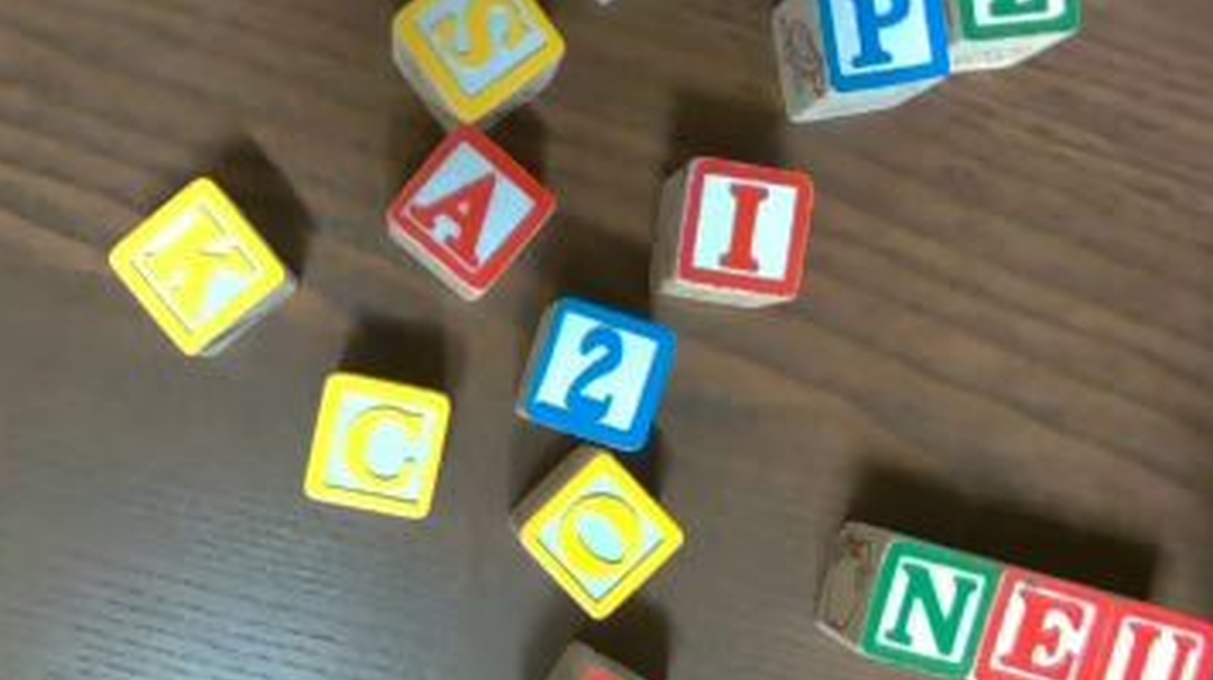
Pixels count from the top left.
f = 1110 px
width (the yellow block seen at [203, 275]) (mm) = 30
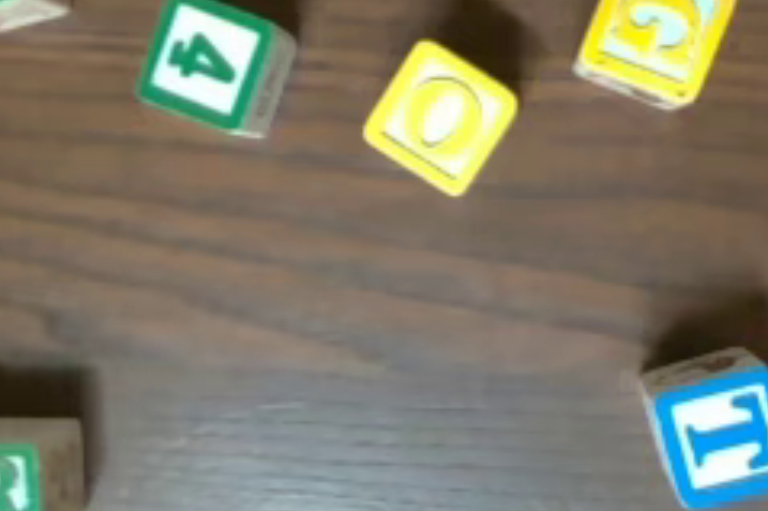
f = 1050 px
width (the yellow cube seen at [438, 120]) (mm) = 30
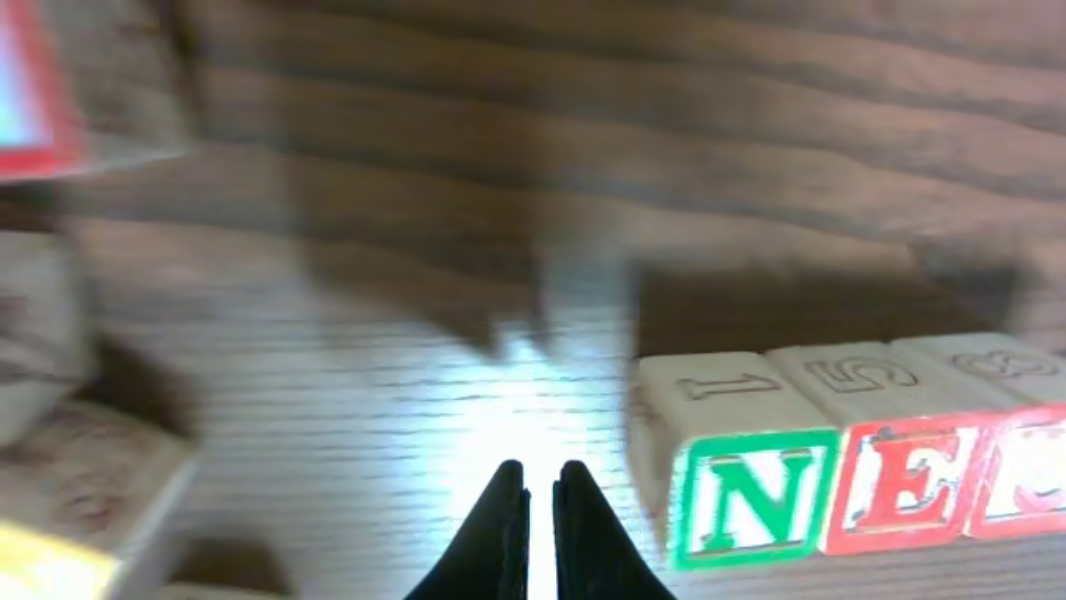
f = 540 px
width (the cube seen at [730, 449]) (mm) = 40
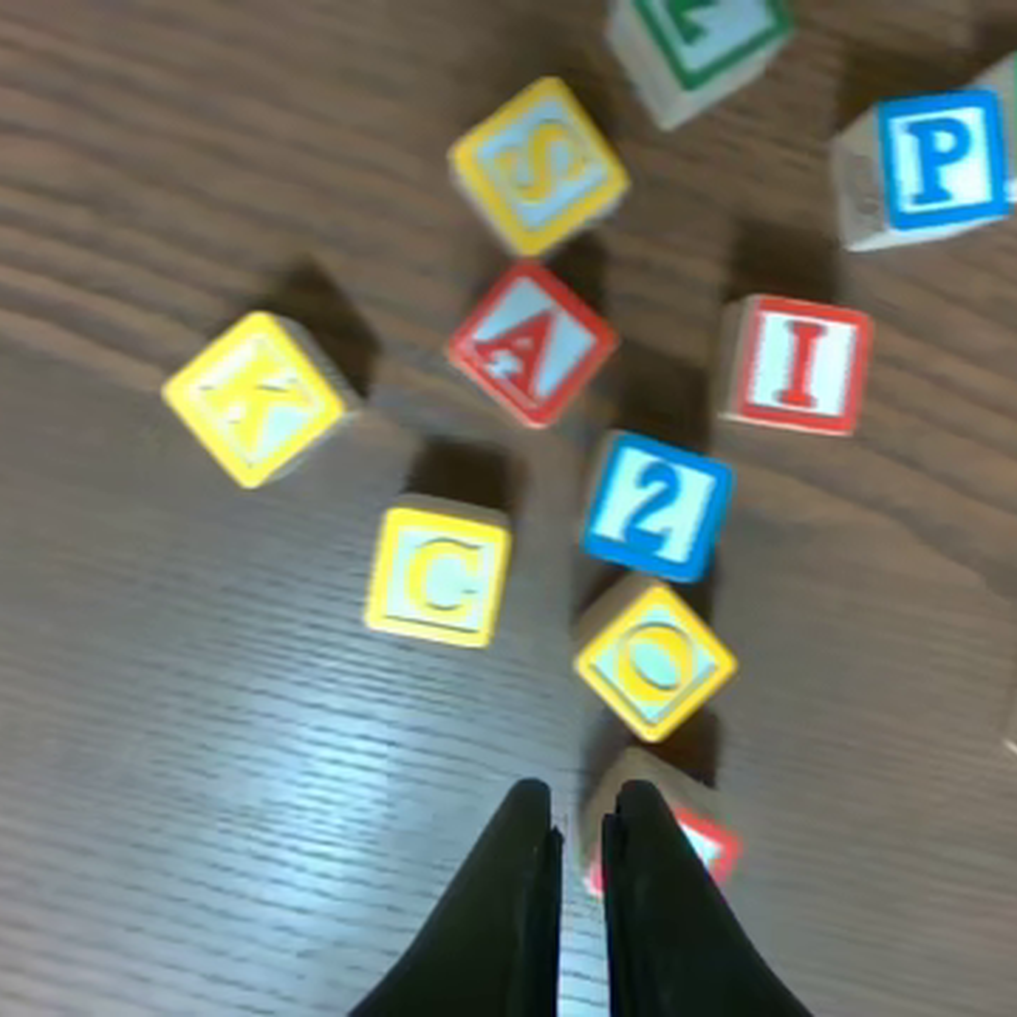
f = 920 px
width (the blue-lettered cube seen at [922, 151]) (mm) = 40
